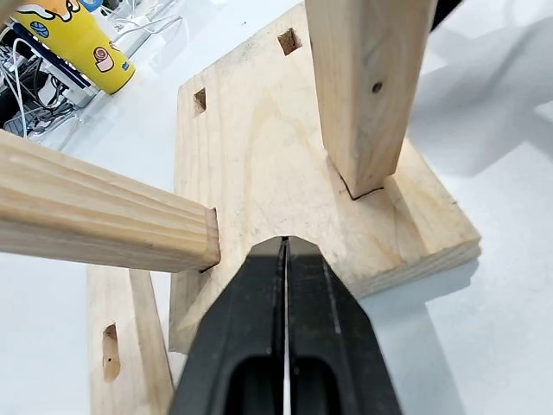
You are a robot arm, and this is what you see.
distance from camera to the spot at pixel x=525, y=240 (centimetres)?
9.4 centimeters
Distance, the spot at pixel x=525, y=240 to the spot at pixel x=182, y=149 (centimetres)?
18.2 centimeters
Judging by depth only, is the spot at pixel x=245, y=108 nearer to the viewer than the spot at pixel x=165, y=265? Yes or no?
no
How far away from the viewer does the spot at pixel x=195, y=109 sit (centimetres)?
19.2 centimeters
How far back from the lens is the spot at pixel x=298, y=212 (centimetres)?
10.9 centimeters
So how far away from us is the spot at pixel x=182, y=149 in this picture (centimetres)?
17.4 centimeters
